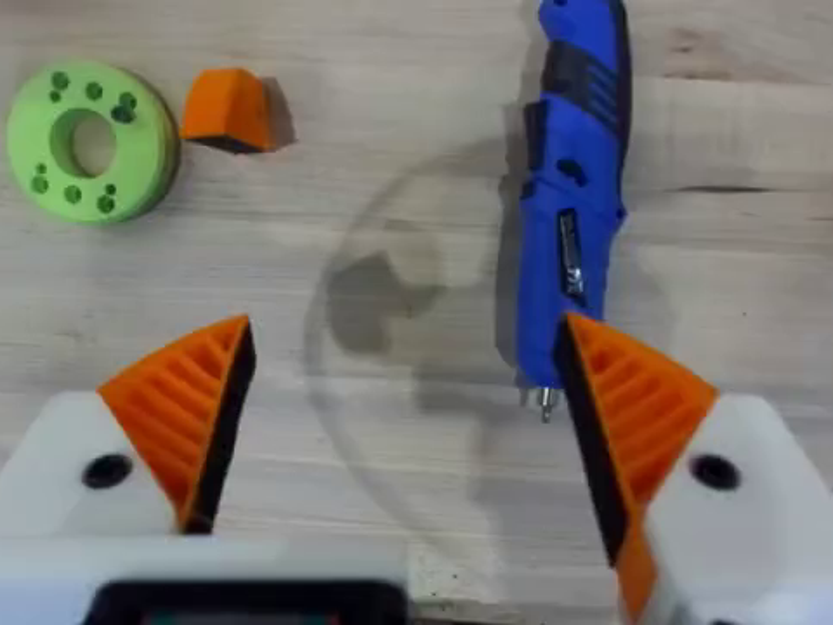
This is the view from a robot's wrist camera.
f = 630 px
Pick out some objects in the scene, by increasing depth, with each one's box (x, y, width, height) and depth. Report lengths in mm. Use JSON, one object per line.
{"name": "orange plastic block", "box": [180, 68, 92, 87], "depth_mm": 285}
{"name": "blue electric screwdriver", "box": [517, 0, 115, 422], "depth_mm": 318}
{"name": "green round plastic ring", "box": [7, 61, 172, 161], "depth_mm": 345}

